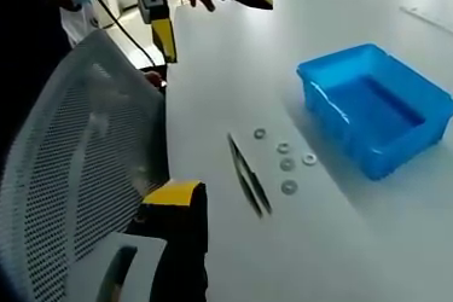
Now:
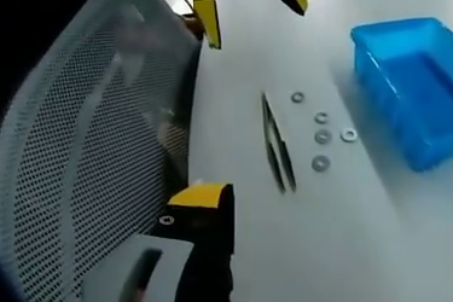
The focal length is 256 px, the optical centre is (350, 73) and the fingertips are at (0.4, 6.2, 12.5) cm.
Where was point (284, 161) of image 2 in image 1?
[257, 189]
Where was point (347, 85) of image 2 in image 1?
[300, 116]
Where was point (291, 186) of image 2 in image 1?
[267, 210]
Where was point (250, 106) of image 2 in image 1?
[219, 146]
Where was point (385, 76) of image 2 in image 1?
[332, 102]
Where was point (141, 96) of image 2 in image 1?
[119, 151]
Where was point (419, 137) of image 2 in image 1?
[369, 148]
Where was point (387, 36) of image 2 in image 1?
[330, 67]
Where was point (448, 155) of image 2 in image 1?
[402, 161]
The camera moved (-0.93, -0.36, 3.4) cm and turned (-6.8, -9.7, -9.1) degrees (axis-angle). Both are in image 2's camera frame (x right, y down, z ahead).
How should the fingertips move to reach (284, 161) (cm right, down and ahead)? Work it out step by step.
In image 1: (257, 189)
Lens distortion: too large to triangulate
Depth ~ 21.1 cm
Right of the camera ~ -5.8 cm
Down from the camera ~ 7.8 cm
From the fingertips = (right, down, depth) - fingertips = (-5.8, 7.8, 21.1) - (0.4, 6.2, 12.5) = (-6.2, 1.6, 8.6) cm
Between the fingers? no
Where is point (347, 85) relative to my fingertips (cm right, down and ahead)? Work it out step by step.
In image 1: (300, 116)
Lens distortion: small
Corrected for the turn = (300, 116) rotated by (6.8, 9.7, 9.1) degrees = (341, 80)
Parallax in x = 341 - 347 = -6 px, too small to triangulate
Depth ~ 28.9 cm
Right of the camera = (x - centre x) * depth / focal length = (347 - 350) * 28.9 / 256 = -0.3 cm
Down from the camera = (y - centre y) * depth / focal length = (85 - 73) * 28.9 / 256 = 1.4 cm
From the fingertips = (right, down, depth) - fingertips = (-0.3, 1.4, 28.9) - (0.4, 6.2, 12.5) = (-0.7, -4.8, 16.4) cm
Between the fingers? no
